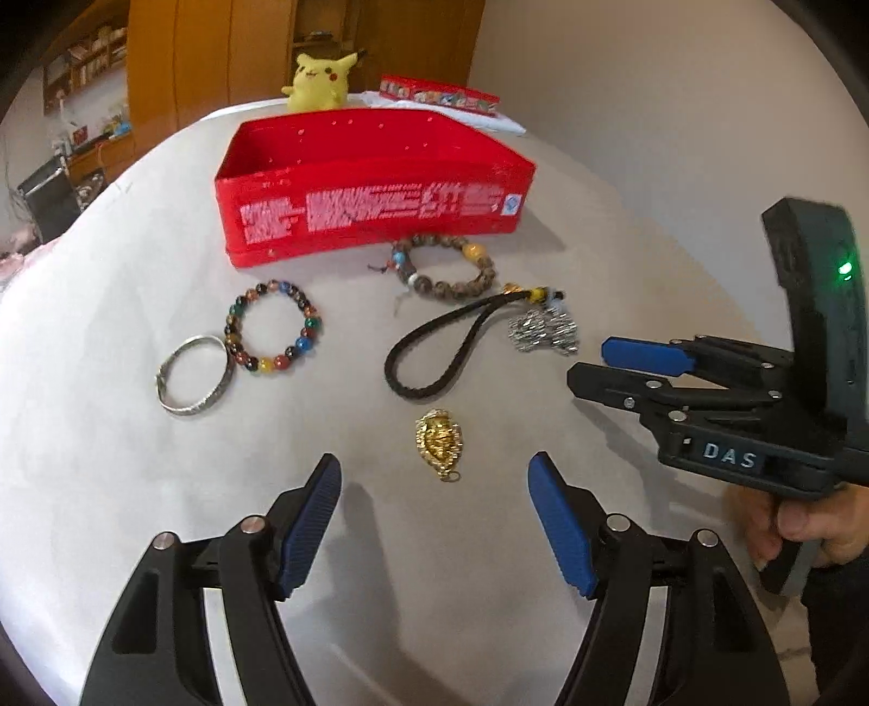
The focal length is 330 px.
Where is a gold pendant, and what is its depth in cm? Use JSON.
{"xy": [440, 443], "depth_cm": 14.3}
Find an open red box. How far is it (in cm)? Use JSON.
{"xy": [375, 212], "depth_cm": 21.1}
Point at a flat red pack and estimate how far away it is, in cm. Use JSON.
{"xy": [440, 95], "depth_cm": 56.3}
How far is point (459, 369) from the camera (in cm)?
17.2
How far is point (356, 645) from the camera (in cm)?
8.8
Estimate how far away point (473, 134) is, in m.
0.29
